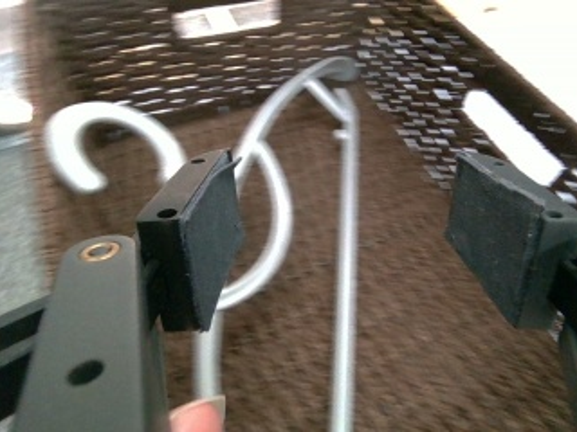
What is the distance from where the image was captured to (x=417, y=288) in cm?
26.8

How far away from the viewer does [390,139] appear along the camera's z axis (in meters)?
0.349

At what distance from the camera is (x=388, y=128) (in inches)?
14.06

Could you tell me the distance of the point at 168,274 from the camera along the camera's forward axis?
8.3 cm

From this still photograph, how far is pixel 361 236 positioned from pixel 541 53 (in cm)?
36.2

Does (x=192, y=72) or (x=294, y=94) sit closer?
(x=192, y=72)

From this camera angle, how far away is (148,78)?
0.320 metres

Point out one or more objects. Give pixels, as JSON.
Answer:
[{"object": "grey hanger", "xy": [347, 270]}]

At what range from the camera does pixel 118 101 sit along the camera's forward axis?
1.064 ft

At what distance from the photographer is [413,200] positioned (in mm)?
312

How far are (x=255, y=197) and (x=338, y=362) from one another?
137 millimetres

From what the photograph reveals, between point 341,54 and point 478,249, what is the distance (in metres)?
0.321

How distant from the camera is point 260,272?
0.873ft

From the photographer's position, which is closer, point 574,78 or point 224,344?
point 224,344

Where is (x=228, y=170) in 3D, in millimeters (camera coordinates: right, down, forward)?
(-16, -12, 106)

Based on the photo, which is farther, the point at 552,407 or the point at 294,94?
the point at 294,94

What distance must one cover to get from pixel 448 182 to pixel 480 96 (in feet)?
0.258

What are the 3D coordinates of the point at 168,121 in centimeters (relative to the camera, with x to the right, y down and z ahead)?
(-10.2, -8.2, 34.7)
